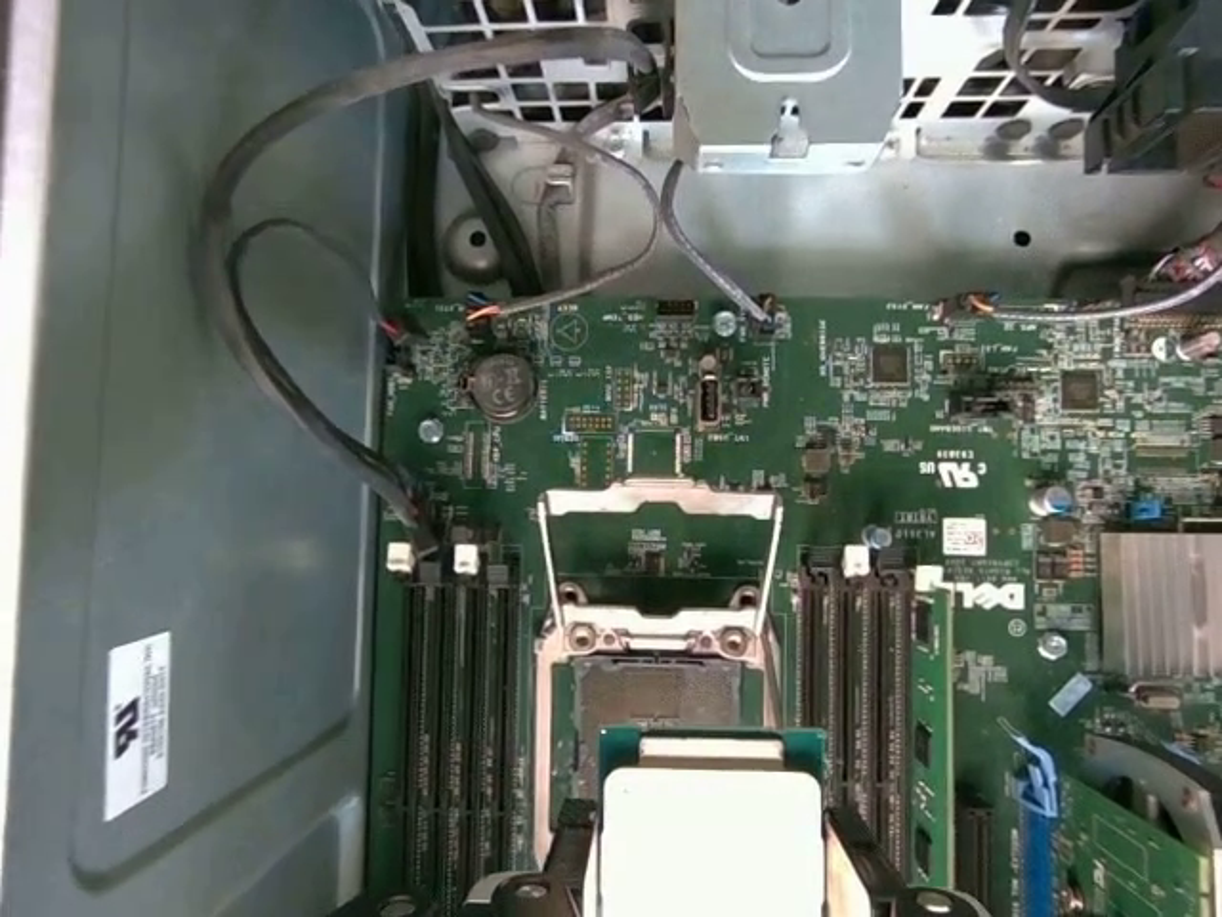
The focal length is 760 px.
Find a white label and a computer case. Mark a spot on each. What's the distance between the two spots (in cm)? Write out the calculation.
White label: pixel (147, 723), depth ≈ 13.9 cm
Computer case: pixel (191, 383), depth ≈ 15.1 cm
Gap across the image ≈ 6.4 cm
Depth gap = 15.1 − 13.9 = 1.2 cm
Distance = √(gap across the image² + depth gap²) = √(6.4² + 1.2²) = 6.5 cm
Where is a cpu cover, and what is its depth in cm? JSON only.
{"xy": [659, 554], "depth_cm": 23.9}
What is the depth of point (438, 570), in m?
0.225
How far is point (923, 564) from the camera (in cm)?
23.4
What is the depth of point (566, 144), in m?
0.225
